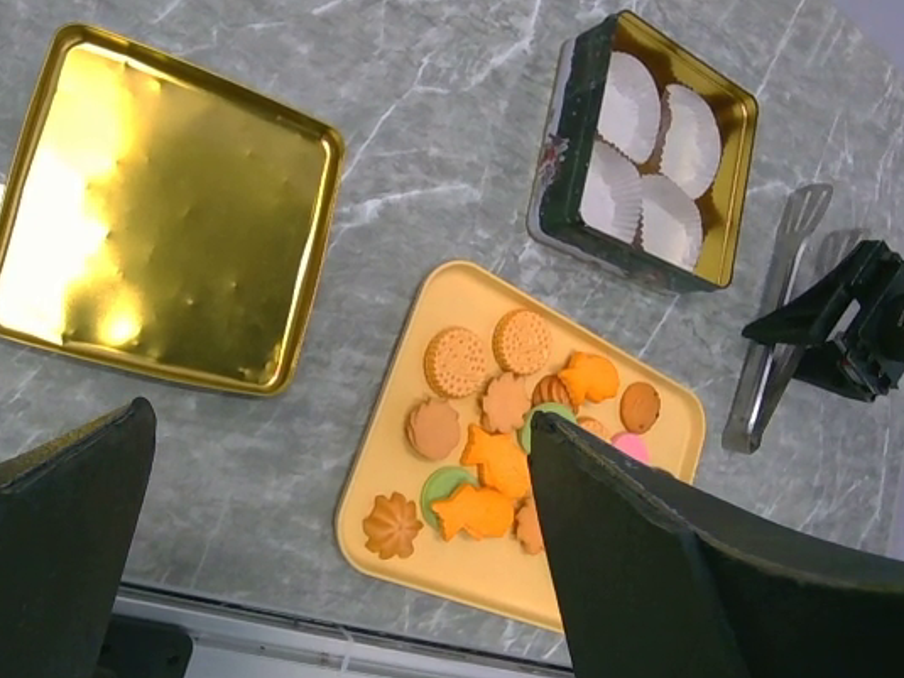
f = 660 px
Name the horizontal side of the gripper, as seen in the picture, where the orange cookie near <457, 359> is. Right.
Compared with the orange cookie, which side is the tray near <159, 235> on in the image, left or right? Left.
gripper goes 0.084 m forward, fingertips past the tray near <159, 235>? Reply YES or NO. NO.
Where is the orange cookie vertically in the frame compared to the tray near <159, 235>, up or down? Down.
